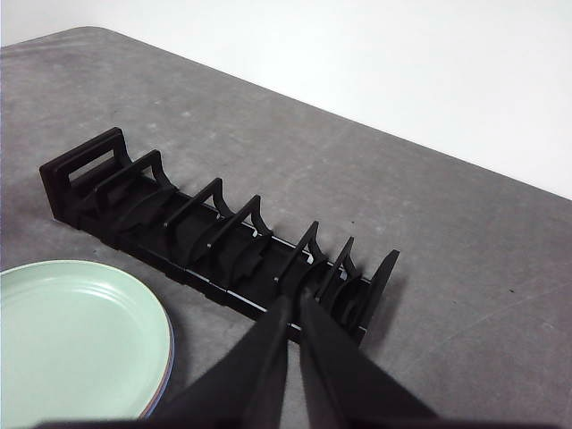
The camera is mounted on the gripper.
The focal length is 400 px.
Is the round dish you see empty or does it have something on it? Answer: Empty.
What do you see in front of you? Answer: A black slotted rack and a pale green plate sit on a grey surface, with a white area behind and the dark blurry tips of my gripper at the bottom.
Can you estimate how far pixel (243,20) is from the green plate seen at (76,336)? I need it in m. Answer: About 0.670 m.
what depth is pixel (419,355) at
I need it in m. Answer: About 0.437 m.
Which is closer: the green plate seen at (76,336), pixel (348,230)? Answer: The green plate seen at (76,336).
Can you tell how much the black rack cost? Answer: No, I can't tell its price.
